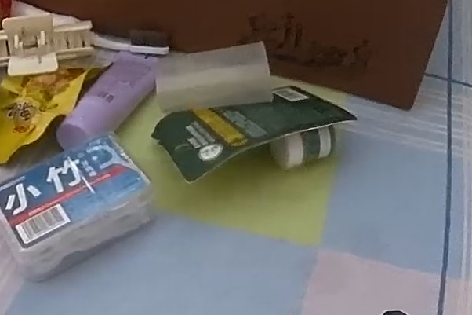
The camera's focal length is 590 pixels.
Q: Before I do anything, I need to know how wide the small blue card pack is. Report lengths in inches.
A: 3.1
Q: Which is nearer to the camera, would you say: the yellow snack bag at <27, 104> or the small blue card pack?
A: small blue card pack
